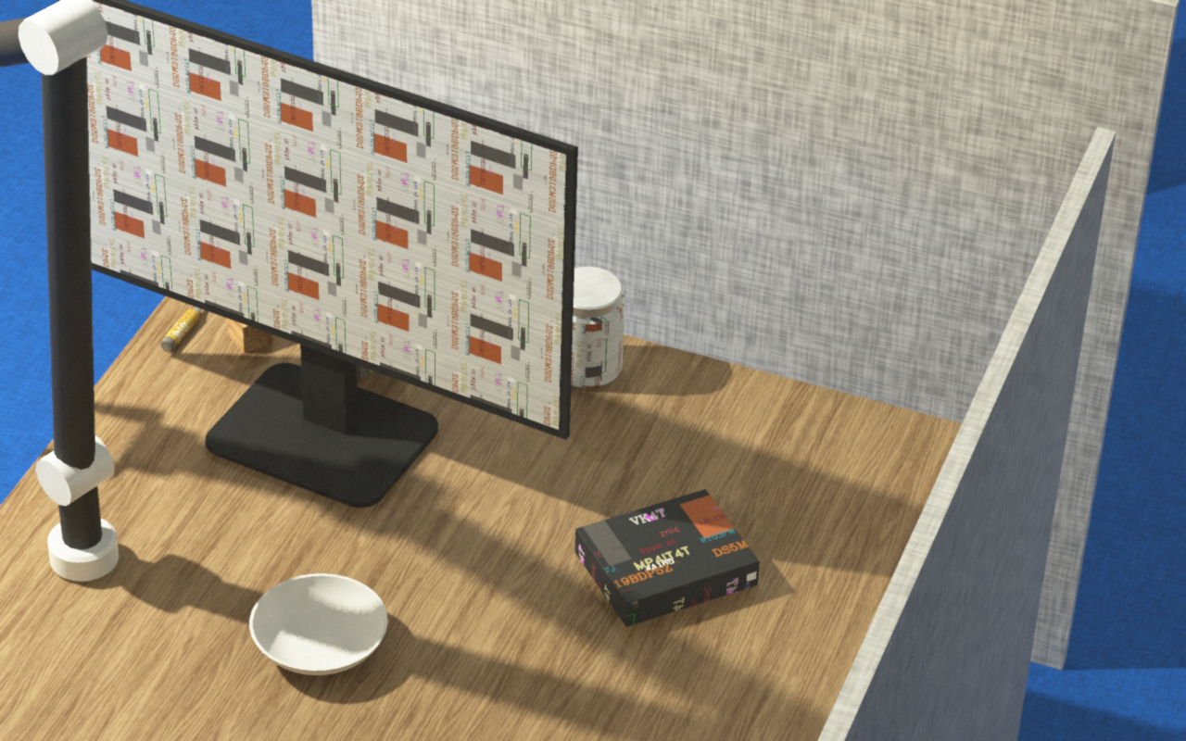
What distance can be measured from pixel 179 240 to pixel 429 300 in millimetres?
312

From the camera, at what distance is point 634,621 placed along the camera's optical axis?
3325mm

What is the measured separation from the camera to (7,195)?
4.895m

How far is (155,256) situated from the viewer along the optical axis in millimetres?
3492

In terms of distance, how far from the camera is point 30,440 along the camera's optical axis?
446.4 cm

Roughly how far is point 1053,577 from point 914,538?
131.0cm

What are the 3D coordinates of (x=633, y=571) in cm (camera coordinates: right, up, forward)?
(4.2, -21.0, 333.8)

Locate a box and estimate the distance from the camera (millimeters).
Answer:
[666, 558], 3355 millimeters

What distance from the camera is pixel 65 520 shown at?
3.321 m

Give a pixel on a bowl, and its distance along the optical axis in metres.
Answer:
[319, 623], 3.311 metres

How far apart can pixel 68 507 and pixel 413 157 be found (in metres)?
0.513

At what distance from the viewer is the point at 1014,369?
302.2cm

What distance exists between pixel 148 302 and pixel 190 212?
4.273 ft

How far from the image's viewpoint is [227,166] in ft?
11.012

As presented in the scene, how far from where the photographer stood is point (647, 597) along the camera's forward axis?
3311mm

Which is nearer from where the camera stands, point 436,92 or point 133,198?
point 133,198

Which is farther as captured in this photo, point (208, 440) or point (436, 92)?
point (436, 92)

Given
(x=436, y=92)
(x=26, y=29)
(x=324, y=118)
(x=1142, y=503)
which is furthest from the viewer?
(x=1142, y=503)

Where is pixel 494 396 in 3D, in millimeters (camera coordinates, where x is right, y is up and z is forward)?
(-104, -28, 3369)
